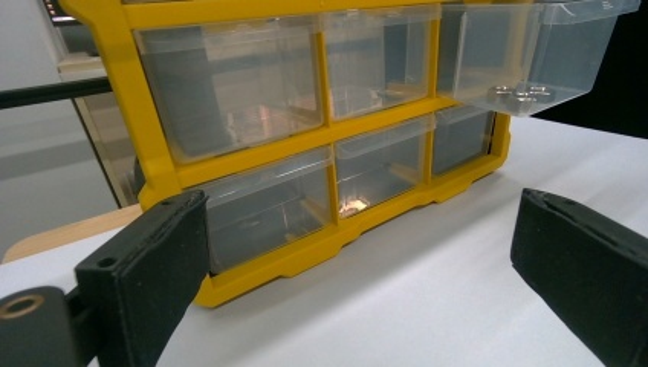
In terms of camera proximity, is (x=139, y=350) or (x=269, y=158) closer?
(x=139, y=350)

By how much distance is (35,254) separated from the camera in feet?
1.164

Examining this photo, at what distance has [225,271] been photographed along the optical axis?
266 mm

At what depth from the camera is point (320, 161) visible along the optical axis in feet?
0.872

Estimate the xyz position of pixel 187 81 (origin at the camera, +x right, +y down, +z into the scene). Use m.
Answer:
(-0.083, -0.061, 0.200)

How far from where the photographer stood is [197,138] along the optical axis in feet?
0.710

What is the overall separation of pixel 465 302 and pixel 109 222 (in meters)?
0.405

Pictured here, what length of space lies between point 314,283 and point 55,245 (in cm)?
31.0

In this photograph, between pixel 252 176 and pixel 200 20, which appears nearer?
pixel 200 20

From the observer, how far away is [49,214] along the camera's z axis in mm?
1163

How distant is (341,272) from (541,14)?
243 mm

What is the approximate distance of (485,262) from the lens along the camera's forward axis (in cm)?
28.6

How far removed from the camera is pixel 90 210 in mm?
1230

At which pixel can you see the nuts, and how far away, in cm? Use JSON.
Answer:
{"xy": [523, 94], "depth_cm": 25.8}

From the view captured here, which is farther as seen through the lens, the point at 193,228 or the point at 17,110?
the point at 17,110

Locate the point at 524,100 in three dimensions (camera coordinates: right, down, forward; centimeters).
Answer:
(15.8, -6.6, 25.9)

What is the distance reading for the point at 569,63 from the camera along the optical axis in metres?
0.266

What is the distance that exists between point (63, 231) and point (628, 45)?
3.620 ft
